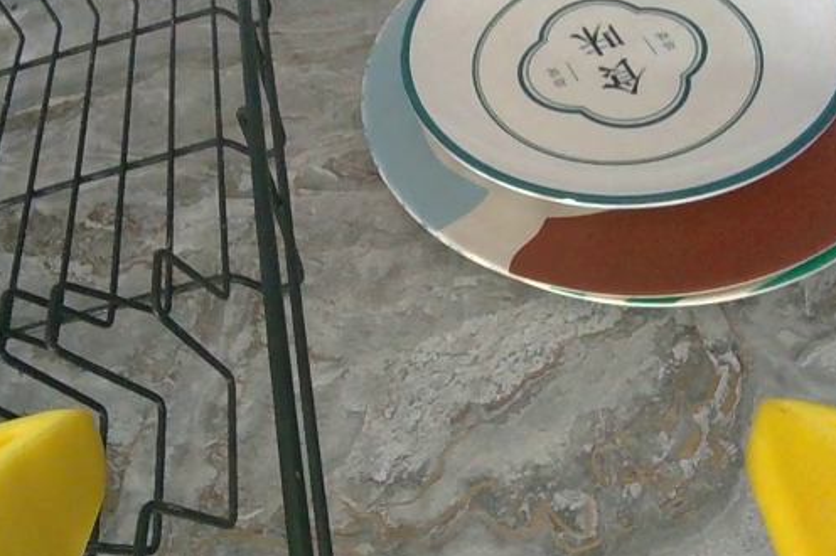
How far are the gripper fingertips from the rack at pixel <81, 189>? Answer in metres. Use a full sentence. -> The distance separating the rack at pixel <81, 189> from the fingertips is 0.329 metres.
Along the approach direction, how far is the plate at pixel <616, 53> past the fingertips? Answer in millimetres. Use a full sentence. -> In the pointing direction, the distance still to close between the jaws and the plate at pixel <616, 53> is 245 millimetres.
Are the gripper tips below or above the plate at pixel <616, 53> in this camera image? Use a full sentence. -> The gripper tips appear below the plate at pixel <616, 53> in the camera image.
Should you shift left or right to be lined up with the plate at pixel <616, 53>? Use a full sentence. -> To center on the plate at pixel <616, 53>, the arm must translate right.
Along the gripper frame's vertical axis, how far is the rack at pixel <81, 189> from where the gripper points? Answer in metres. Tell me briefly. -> Go 0.082 metres down.
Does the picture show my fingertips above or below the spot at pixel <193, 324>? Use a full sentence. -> The fingertips appear below the spot at pixel <193, 324> in the picture.
